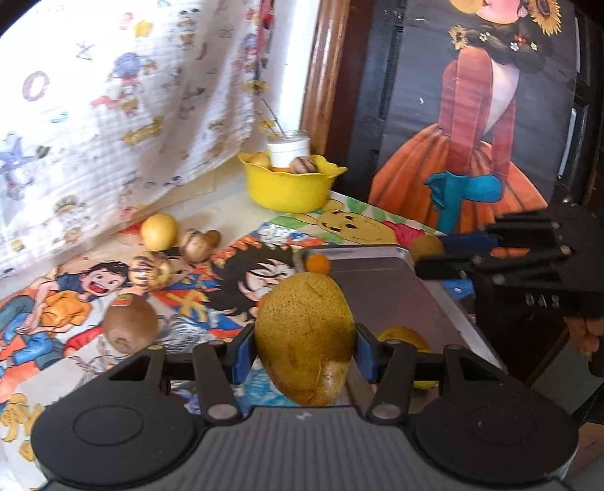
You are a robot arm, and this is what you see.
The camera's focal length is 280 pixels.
the metal tray near x=381, y=286 minus the pear near x=306, y=340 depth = 268 mm.
distance from the yellow bowl near x=291, y=188 to the pear near x=306, y=340 = 421 mm.
the yellow bowl near x=291, y=188 observed depth = 504 mm.
greater camera distance (the table near x=211, y=302, the yellow fruit near x=159, y=230) = The yellow fruit.
the white jar near x=289, y=147 / the table near x=211, y=302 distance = 329 mm.
camera depth of the white jar near x=289, y=147 = 495 mm.
